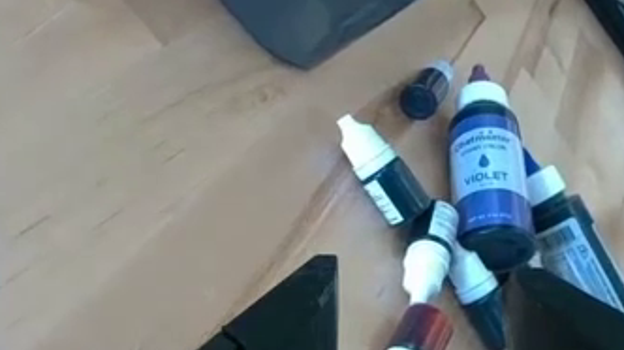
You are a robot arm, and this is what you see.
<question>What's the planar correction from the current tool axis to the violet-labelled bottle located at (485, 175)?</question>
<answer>right: 38mm, down: 33mm</answer>
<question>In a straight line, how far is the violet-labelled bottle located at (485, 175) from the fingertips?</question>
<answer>159mm</answer>
